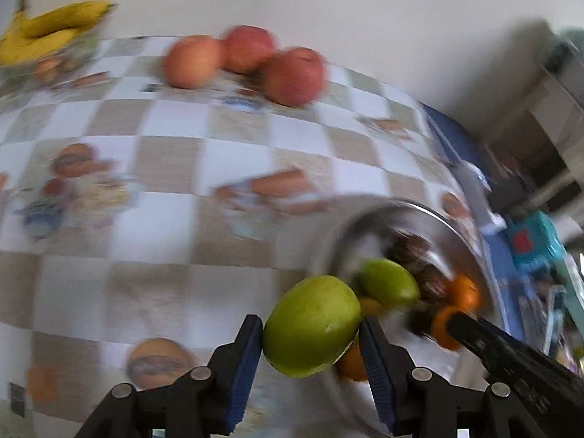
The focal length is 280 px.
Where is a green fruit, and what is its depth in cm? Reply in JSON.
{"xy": [314, 322], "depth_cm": 10.8}
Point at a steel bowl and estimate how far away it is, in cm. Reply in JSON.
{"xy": [361, 231], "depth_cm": 24.6}
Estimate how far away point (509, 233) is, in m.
0.389
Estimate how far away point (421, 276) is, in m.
0.242
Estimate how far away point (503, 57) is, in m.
0.350
